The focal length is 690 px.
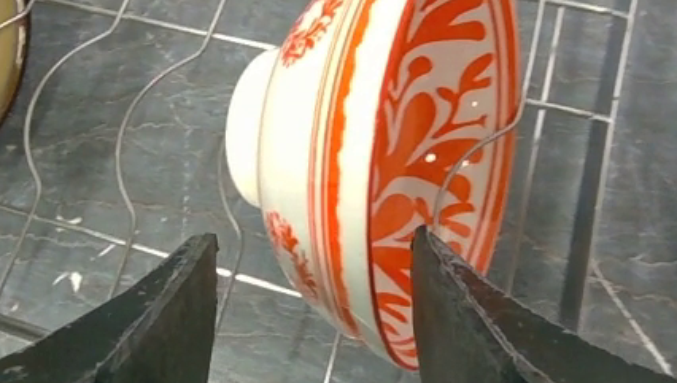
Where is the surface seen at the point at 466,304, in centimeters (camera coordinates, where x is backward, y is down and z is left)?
(-10.3, 1.7, -1.9)

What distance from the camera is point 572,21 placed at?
0.950ft

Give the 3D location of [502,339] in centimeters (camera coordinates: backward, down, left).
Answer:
(-8.9, 1.9, -2.1)

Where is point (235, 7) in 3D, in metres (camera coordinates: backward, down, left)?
(-0.307, -0.083, 0.046)

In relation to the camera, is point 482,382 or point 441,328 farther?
point 441,328

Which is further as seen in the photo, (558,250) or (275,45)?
(275,45)

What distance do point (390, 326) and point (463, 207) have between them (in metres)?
0.08

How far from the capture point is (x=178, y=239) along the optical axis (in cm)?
27.6

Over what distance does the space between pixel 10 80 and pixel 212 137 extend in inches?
3.22

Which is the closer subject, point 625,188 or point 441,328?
point 441,328

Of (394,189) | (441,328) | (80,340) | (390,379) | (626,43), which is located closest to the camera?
(80,340)

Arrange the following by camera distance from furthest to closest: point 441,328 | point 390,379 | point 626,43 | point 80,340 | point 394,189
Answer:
point 626,43
point 390,379
point 394,189
point 441,328
point 80,340

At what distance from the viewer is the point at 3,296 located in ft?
0.91

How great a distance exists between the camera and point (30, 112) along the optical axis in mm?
300

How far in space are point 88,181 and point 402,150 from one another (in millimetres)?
140

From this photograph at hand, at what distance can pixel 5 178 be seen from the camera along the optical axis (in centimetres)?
29.2

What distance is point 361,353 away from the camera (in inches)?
10.09

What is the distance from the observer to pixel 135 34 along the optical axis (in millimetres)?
308

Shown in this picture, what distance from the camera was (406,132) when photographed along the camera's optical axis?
0.23m

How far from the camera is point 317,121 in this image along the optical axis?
0.14m

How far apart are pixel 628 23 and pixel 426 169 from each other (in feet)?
0.41

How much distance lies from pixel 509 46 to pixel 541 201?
0.07 meters

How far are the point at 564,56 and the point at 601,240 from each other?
0.257 feet
